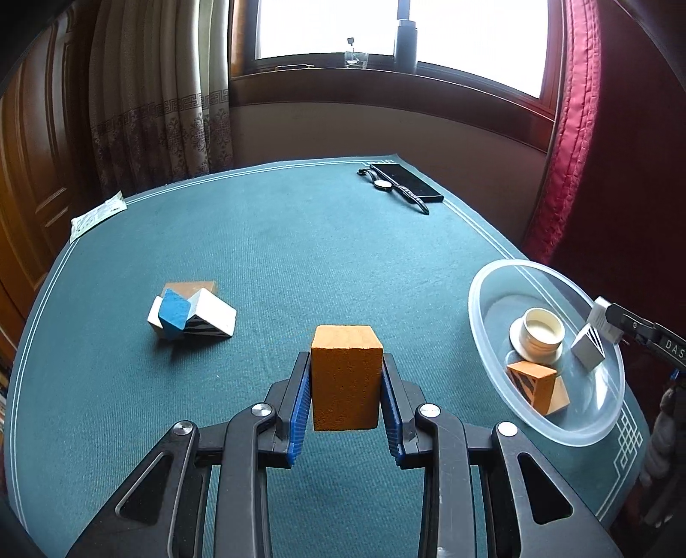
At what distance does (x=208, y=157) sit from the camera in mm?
735

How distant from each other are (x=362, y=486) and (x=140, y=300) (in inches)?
11.00

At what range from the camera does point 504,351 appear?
217 mm

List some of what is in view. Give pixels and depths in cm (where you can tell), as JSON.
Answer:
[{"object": "plain orange block", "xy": [346, 378], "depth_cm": 10.3}, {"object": "clear plastic bowl", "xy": [484, 326]}, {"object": "wristwatch", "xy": [392, 185], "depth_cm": 42.2}, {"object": "white striped block", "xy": [590, 350]}, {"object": "saucer", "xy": [523, 351], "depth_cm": 20.8}, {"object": "green table cover", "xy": [266, 240], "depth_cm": 31.3}]

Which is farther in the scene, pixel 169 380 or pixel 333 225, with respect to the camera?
pixel 333 225

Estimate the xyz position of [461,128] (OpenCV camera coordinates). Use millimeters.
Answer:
(332, -456, 587)

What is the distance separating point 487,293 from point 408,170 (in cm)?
37.9

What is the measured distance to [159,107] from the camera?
562 mm

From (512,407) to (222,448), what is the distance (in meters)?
0.183

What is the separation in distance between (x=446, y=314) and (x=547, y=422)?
145 mm

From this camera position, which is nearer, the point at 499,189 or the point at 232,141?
the point at 499,189

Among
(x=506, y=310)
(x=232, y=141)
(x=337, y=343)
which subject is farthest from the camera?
(x=232, y=141)

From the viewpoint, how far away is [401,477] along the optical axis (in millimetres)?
143

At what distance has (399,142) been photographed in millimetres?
668

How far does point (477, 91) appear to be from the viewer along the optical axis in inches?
19.48

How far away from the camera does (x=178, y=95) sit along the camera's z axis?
55.1 cm

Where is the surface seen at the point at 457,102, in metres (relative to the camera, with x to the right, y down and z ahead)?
(0.314, -0.517, 0.537)

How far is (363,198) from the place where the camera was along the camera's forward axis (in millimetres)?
409
